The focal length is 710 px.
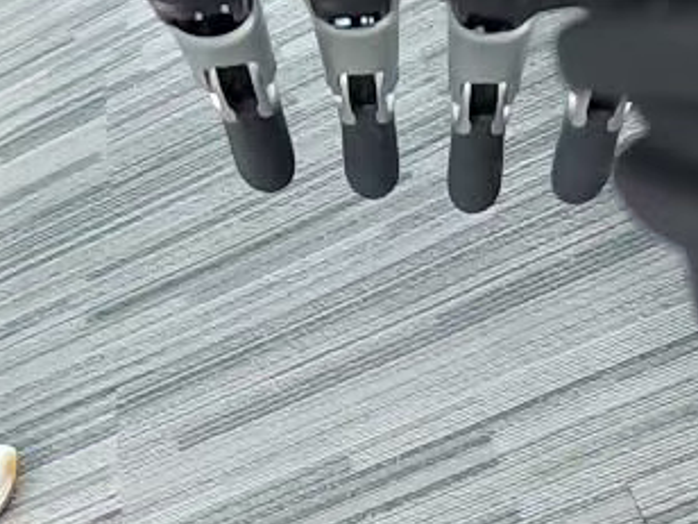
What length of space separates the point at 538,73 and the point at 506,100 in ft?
1.914

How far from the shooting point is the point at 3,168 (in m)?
0.962

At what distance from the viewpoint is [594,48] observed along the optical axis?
0.067 m

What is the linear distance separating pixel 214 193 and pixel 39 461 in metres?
0.325

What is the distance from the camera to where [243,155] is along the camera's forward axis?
15.7 cm

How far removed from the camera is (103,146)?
2.998 feet

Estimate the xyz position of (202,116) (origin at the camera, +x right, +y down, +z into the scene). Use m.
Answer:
(-0.171, -0.168, 0.875)

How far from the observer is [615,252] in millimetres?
572

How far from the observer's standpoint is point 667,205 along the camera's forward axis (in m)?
0.062

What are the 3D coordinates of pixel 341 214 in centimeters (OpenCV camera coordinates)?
(-0.7, -4.5, 70.8)

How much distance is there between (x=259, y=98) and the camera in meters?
0.143

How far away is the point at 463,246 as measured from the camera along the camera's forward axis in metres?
0.631

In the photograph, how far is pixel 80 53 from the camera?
40.81 inches

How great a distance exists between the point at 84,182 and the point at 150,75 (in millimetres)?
167

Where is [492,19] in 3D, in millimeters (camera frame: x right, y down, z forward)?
(27, -45, 139)

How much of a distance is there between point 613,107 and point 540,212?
0.486 meters
